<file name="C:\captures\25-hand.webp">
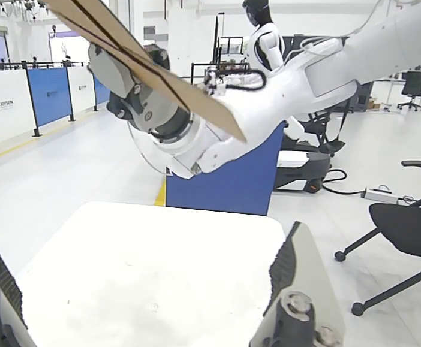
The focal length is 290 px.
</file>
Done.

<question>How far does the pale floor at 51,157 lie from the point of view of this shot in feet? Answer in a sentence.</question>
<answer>The pale floor at 51,157 sits about 11.0 feet away.</answer>
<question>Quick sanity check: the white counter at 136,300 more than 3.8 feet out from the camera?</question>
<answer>No.</answer>
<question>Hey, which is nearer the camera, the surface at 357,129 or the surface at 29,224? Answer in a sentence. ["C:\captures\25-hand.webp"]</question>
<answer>That would be the surface at 29,224.</answer>
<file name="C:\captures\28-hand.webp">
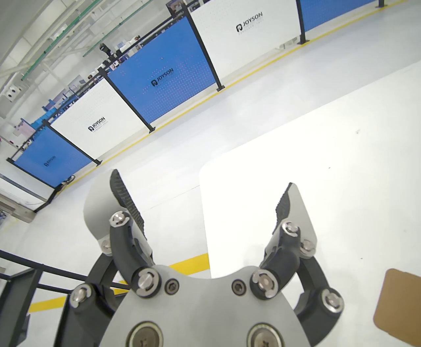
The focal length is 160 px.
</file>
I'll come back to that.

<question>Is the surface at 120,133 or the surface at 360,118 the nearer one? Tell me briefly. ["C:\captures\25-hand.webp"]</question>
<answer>the surface at 120,133</answer>
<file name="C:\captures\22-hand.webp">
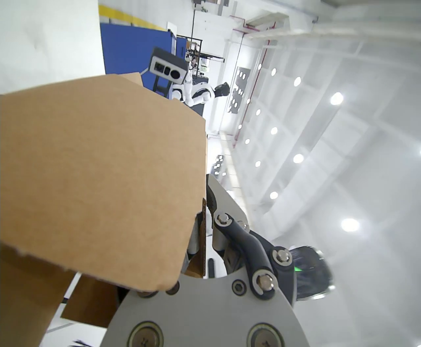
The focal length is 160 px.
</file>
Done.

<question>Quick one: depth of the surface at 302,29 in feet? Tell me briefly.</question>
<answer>14.4 feet from the camera.</answer>
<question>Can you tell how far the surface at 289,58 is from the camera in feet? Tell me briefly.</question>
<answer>Looks like 19.5 feet.</answer>
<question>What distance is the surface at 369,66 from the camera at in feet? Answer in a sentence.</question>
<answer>The camera is 10.8 feet from the surface at 369,66.</answer>
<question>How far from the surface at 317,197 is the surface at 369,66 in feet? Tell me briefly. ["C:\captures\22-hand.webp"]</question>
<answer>Roughly 11.2 feet in a straight line.</answer>
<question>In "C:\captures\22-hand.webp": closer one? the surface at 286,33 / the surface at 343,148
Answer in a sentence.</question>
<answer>The surface at 343,148 is closer.</answer>
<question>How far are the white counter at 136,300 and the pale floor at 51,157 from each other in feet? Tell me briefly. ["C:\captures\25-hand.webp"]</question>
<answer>Close to 11.2 feet.</answer>
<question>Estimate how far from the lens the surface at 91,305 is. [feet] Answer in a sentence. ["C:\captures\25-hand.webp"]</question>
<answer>Its depth is about 1.6 feet.</answer>
